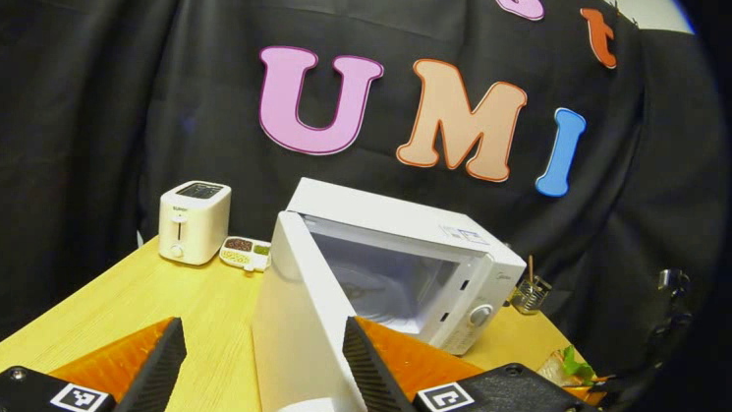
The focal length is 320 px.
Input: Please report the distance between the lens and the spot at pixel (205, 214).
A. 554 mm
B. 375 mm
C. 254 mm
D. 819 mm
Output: A
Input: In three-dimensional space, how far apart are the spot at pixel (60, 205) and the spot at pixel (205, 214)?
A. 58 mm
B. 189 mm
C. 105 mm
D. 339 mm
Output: D
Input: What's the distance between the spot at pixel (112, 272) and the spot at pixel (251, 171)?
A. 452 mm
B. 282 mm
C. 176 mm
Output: A
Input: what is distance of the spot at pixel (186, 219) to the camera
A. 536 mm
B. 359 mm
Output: A
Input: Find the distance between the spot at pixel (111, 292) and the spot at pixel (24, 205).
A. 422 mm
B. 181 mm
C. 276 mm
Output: C
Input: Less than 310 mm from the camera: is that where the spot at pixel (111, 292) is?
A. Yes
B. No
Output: B
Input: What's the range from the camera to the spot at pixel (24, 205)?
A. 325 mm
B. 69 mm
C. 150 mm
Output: A
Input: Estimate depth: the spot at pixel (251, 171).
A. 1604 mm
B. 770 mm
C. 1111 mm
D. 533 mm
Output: B
